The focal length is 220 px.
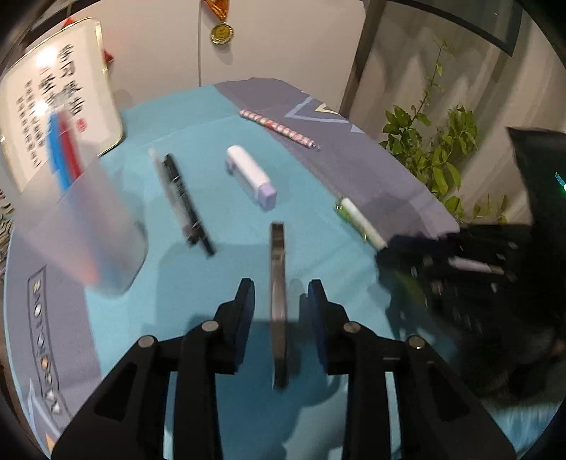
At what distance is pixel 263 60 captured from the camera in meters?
0.492

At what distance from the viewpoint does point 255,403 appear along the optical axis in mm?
103

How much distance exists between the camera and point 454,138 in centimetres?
42.7

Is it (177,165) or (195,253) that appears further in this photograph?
(177,165)

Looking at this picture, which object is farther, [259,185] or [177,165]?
[177,165]

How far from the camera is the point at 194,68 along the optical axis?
427mm

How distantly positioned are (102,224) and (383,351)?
152 mm

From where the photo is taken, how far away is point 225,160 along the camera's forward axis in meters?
0.223

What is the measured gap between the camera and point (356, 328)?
2.98 inches

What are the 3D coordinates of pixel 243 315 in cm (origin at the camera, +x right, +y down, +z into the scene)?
(-1.9, 3.9, 9.4)

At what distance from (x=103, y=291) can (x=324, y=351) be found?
152mm

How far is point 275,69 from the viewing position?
0.532 meters

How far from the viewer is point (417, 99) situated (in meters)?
0.517

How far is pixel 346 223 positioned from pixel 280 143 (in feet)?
0.437

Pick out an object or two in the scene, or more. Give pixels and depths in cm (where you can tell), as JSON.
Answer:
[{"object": "dark grey utility knife", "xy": [277, 283], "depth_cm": 15.1}, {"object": "medal", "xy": [222, 34]}, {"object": "framed calligraphy sign", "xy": [97, 88]}, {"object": "frosted pen cup", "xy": [85, 226]}, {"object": "pink striped pen", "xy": [279, 127], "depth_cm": 26.2}, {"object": "black marker", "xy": [185, 202], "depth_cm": 17.8}]

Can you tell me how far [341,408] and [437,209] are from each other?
0.250m

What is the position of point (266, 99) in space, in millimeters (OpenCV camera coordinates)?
(-31, -230, 330)

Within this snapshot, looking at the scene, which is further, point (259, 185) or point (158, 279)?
point (259, 185)
